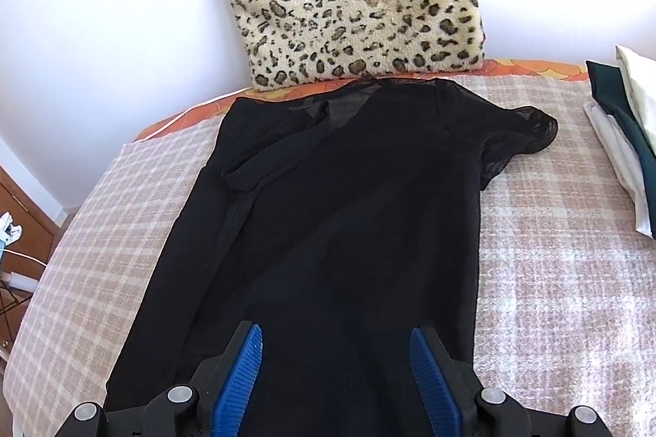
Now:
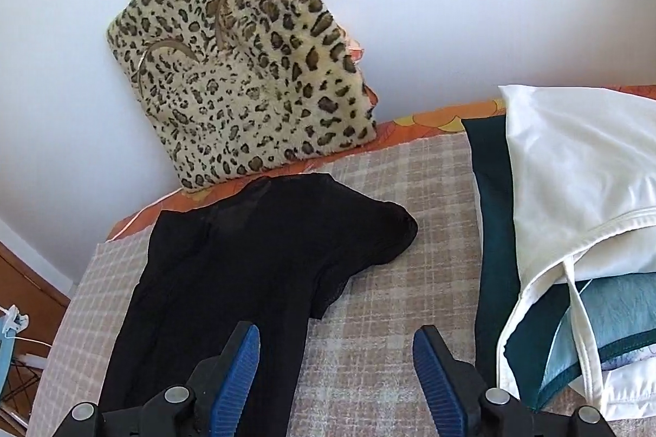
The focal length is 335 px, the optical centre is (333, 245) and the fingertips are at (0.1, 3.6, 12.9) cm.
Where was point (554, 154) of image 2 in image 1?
out of view
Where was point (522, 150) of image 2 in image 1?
[644, 89]
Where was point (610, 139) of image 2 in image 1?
out of view
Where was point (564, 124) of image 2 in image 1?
out of view
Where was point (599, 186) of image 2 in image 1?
out of view
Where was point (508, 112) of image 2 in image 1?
[626, 65]
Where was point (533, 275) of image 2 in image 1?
out of view
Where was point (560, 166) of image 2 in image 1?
out of view
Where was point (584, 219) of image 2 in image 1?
out of view
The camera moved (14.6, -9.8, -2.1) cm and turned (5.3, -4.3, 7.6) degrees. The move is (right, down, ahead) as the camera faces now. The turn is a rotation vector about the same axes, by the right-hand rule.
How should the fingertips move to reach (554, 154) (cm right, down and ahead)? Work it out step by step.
Match in image 1: out of view, so can't triangulate
Estimated depth ≈ 17.5 cm
Right of the camera ≈ 14.3 cm
Down from the camera ≈ -5.9 cm
Offset = (right, down, depth) − fingertips = (14.3, -5.9, 17.5) − (0.1, 3.6, 12.9) = (14.2, -9.5, 4.6) cm
Between the fingers? no
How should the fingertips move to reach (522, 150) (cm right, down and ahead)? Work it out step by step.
Match in image 1: (644, 89)
Lens distortion: too large to triangulate
Estimated depth ≈ 18.8 cm
Right of the camera ≈ 12.4 cm
Down from the camera ≈ -6.2 cm
Offset = (right, down, depth) − fingertips = (12.4, -6.2, 18.8) − (0.1, 3.6, 12.9) = (12.3, -9.8, 5.9) cm
Between the fingers? no
